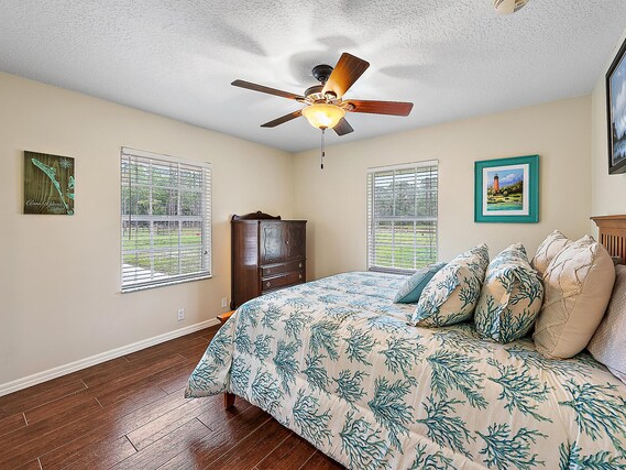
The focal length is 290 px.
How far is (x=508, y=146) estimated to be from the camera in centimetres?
294

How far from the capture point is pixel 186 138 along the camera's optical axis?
3544mm

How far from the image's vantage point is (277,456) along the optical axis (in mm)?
1670

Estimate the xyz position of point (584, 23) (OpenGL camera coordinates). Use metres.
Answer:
(1.63, 1.27, -1.67)

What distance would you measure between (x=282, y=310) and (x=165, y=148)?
2519mm

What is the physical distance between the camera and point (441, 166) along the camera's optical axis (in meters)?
3.37

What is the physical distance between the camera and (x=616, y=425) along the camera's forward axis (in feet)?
2.79

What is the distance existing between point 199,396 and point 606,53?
3673 millimetres

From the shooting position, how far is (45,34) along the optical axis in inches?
76.8

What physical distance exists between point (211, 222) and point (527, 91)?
363 centimetres

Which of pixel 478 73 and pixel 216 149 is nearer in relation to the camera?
pixel 478 73

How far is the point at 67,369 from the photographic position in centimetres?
272

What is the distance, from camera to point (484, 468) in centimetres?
108

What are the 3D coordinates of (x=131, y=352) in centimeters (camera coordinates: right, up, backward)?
(-185, -120, -310)

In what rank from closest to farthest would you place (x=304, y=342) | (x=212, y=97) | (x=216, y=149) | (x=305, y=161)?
(x=304, y=342)
(x=212, y=97)
(x=216, y=149)
(x=305, y=161)

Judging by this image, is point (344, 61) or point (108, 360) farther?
point (108, 360)

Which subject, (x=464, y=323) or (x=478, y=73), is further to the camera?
(x=478, y=73)

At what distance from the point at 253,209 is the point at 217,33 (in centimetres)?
257

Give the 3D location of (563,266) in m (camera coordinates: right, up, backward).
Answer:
(1.10, -0.14, -1.22)

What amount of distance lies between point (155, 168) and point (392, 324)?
302cm

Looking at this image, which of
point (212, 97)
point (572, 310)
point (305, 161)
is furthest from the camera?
point (305, 161)

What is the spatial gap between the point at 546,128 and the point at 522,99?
1.24 ft

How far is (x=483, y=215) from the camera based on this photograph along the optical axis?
3.08 metres
